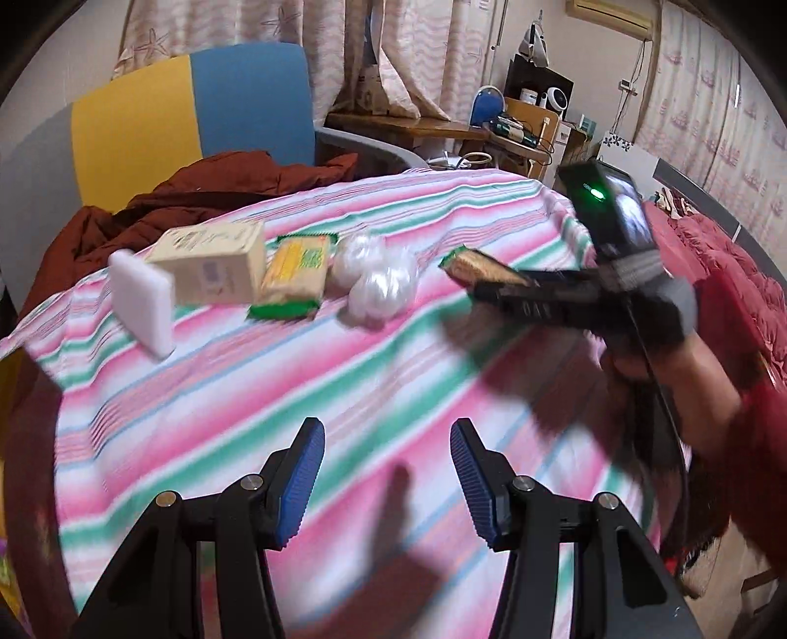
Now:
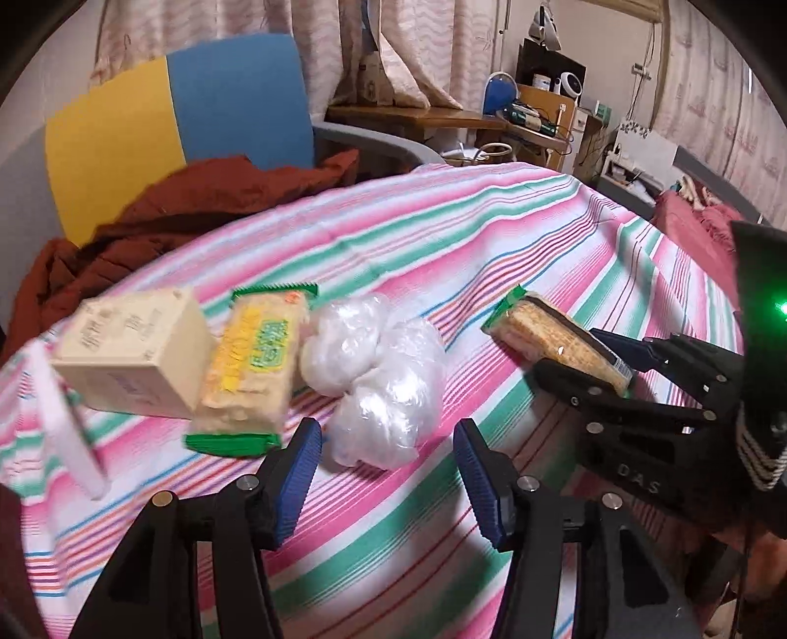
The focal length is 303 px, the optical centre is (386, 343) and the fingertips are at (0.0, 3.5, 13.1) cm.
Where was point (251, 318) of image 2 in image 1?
[295, 247]
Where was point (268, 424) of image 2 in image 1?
[312, 296]
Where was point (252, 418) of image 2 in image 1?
[301, 292]
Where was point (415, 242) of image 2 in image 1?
[402, 218]
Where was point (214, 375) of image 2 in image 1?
[273, 274]
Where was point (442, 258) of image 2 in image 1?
[420, 228]
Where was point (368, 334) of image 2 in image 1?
[373, 250]
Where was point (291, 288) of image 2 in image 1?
[320, 235]
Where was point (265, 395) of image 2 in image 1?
[310, 280]
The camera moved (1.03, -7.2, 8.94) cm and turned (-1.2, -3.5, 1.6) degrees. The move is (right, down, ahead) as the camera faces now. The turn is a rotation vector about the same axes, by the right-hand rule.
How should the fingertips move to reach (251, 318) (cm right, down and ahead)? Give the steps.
In image 1: (295, 247)
Lens distortion: too large to triangulate
Estimated depth ≈ 15.8 cm
Right of the camera ≈ -7.6 cm
Down from the camera ≈ -1.4 cm
Offset = (right, down, depth) − fingertips = (-7.6, -1.4, 15.8) − (0.0, 3.5, 13.1) = (-7.6, -4.9, 2.7) cm
If I closed now, would that point be between the fingertips? no
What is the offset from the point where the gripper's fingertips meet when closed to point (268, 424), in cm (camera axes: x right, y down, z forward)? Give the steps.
In image 1: (312, 296)
Lens distortion: small
Corrected for the turn = (312, 296) rotated by (1.2, 3.5, -1.6) degrees = (330, 292)
Shift in y = 292 − 424 = -132 px
Pixels from centre = 292 − 343 = -51 px
Depth = (focal length × move down − pixels from centre × move ahead) ÷ shift = (303 × (-7.2) − (-51) × 8.94) ÷ (-132) = (-2181.6 − (-455.94)) ÷ (-132) = -1725.66 ÷ (-132) = 13.1 cm
Right of the camera ≈ -5.5 cm
Down from the camera ≈ 3.8 cm
Offset = (right, down, depth) − fingertips = (-5.5, 3.8, 13.1) − (0.0, 3.5, 13.1) = (-5.5, 0.3, 0.0) cm
If I closed now, would that point be between the fingertips? no
